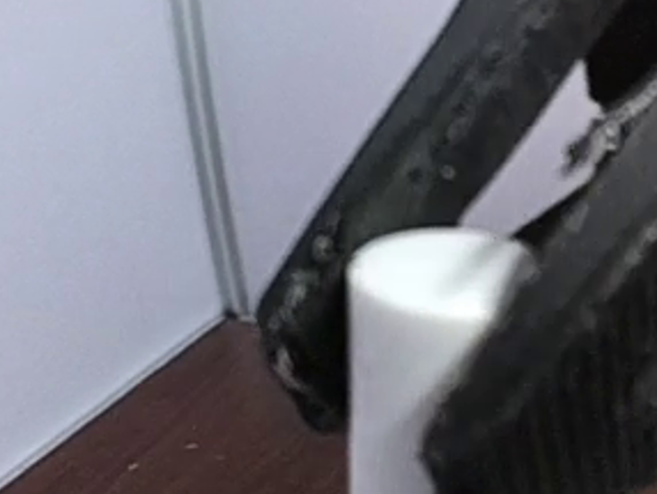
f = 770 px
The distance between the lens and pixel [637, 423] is 5 centimeters.
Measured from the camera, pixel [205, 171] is 91 centimeters away.
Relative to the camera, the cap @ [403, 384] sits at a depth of 5 centimeters.
